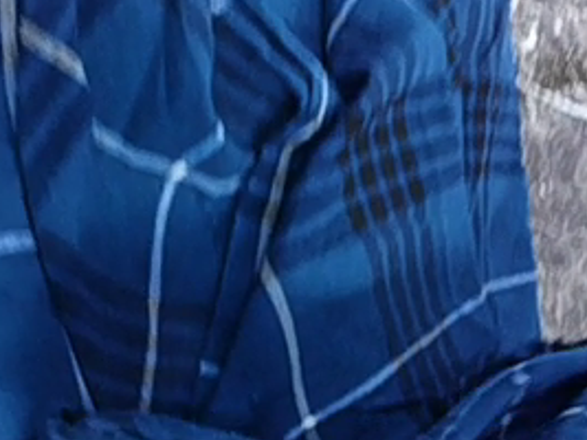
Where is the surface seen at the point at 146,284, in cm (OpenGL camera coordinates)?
(-3.8, -1.6, -19.0)

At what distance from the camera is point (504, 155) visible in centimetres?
30.6

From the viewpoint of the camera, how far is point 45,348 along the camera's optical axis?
160 mm

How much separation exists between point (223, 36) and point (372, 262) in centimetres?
8.0

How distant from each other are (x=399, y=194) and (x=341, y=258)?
0.03 metres

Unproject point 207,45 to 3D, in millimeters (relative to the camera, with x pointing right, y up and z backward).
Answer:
(-21, 43, -183)

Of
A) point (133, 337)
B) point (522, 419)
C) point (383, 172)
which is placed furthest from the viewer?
point (522, 419)

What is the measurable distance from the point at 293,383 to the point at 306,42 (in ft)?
0.35

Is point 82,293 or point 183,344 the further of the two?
point 183,344

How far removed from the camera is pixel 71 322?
167 millimetres

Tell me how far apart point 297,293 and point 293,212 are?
22mm

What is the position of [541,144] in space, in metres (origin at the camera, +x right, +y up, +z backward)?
(0.121, 0.038, -0.354)

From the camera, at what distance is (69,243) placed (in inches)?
6.54

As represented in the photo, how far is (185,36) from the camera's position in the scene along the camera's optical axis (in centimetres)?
17.9

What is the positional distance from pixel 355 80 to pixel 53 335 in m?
0.11

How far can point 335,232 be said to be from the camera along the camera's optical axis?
0.22m

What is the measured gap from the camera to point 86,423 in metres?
0.15

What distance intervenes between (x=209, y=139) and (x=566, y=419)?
172mm

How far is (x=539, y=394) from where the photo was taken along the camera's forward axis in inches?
10.46

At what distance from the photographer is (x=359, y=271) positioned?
22.0 centimetres

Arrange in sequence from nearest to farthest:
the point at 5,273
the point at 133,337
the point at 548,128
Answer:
the point at 5,273, the point at 133,337, the point at 548,128

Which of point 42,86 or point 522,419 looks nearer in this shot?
point 42,86

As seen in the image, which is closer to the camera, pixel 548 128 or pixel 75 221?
pixel 75 221
